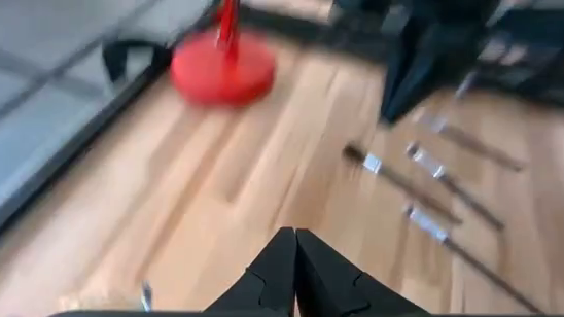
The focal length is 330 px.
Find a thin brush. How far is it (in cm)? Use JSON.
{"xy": [354, 153], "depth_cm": 40.5}
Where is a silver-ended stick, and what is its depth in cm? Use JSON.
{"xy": [427, 224], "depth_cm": 34.8}
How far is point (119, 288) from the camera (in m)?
0.291
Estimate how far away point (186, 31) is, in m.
0.519
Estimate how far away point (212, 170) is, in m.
0.378
